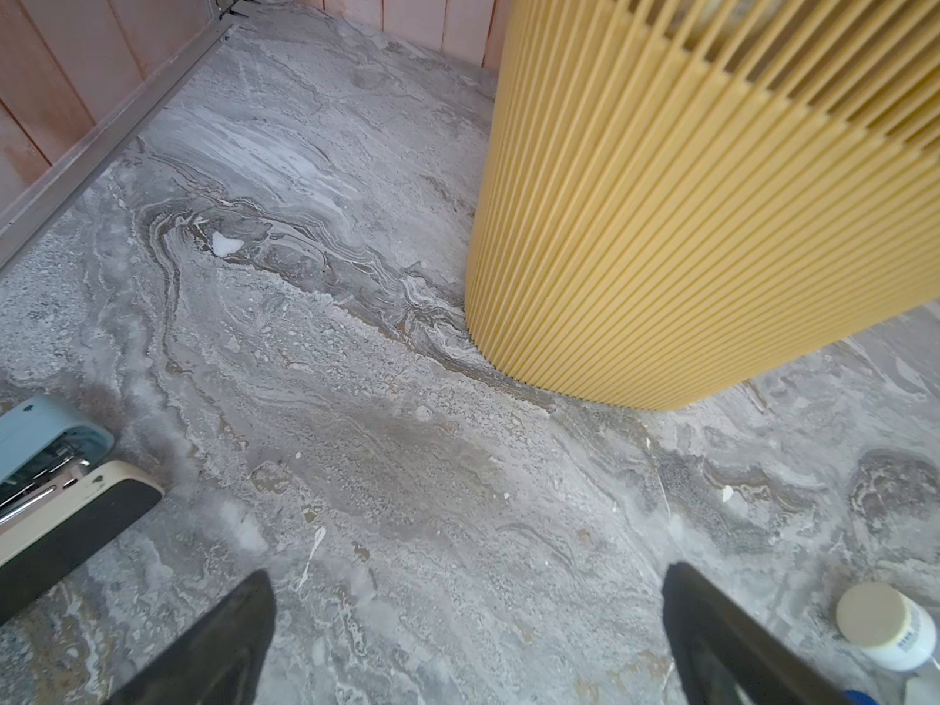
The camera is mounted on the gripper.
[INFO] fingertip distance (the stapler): 8.4 inches
